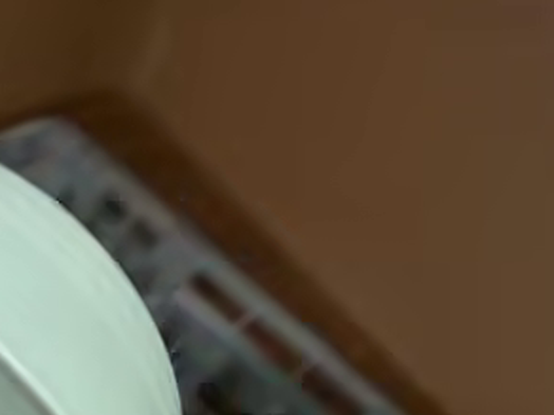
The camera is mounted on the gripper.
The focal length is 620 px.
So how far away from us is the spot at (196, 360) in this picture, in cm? 40.2 cm.
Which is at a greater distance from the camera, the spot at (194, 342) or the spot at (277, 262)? The spot at (277, 262).
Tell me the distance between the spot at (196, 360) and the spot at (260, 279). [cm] 8.0 cm.
